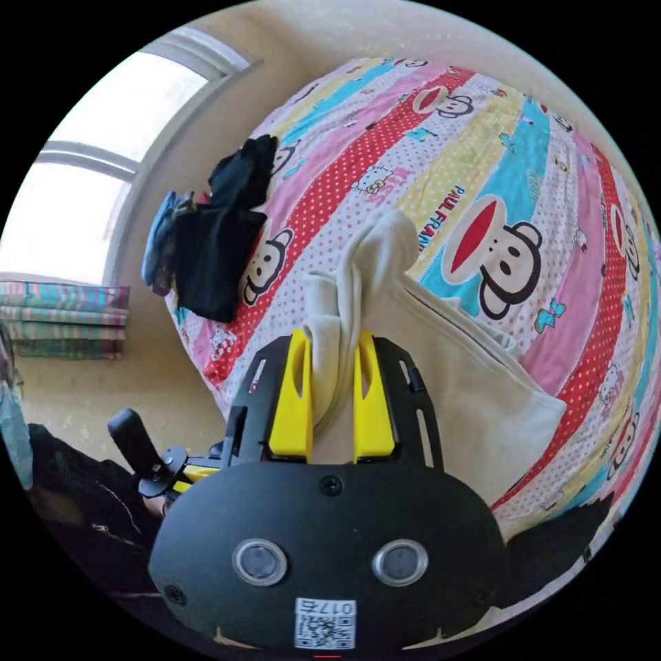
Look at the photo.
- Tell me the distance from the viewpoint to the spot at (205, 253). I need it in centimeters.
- ~43.7 cm
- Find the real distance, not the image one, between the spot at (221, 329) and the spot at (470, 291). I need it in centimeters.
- ~58.8 cm
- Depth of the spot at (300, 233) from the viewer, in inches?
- ~15.2 in
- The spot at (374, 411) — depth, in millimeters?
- ~71 mm
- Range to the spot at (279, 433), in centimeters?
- ~6.3 cm
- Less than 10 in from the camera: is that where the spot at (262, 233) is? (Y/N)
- N
